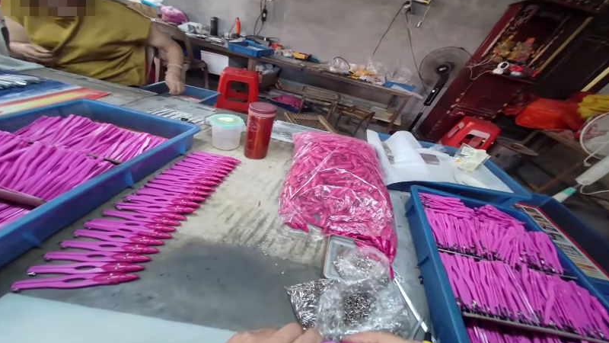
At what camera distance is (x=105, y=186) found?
42.6 centimetres

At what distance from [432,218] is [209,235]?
416mm

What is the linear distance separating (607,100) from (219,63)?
379.0 centimetres

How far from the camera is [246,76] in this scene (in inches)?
79.80

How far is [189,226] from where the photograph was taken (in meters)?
0.44

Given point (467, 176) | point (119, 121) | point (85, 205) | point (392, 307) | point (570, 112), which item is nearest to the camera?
point (392, 307)

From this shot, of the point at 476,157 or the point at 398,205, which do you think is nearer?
the point at 398,205

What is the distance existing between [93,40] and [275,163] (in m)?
1.05

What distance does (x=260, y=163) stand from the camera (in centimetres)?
63.1

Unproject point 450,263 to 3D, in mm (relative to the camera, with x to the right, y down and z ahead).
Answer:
(238, 194, 384)

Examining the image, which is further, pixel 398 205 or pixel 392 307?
pixel 398 205

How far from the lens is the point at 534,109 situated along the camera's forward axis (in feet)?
5.97

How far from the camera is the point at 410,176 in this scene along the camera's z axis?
59.7cm

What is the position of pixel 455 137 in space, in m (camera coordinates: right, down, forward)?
(1.541, -0.465, 2.230)

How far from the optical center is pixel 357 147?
58.6 centimetres

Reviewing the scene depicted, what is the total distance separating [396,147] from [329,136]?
0.25 m

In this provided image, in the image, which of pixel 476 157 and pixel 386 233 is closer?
pixel 386 233

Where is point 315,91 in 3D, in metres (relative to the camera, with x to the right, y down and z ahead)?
(0.115, -0.996, 2.114)

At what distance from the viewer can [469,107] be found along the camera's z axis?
2.20 metres

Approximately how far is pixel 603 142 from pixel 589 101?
1.03m

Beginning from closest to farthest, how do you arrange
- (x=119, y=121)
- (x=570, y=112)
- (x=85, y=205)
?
(x=85, y=205)
(x=119, y=121)
(x=570, y=112)

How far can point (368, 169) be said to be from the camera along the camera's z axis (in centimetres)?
53.1

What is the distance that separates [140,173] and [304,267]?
0.39m
